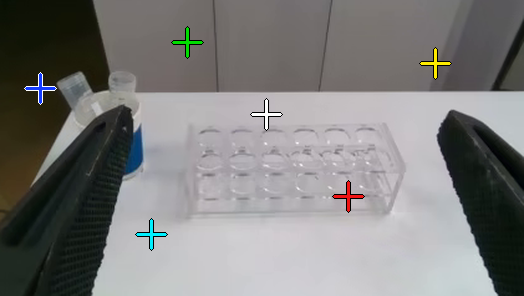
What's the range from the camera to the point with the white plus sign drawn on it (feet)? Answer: 2
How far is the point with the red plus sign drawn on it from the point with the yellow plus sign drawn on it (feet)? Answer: 3
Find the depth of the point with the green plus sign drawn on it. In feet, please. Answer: 5
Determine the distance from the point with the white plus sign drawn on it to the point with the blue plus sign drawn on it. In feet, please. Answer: 6
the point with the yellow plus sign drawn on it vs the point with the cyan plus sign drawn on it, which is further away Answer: point with the yellow plus sign drawn on it
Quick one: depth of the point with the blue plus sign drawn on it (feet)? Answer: 7
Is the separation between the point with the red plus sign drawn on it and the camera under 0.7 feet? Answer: No.
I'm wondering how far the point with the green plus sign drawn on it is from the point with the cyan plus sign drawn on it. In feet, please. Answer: 3
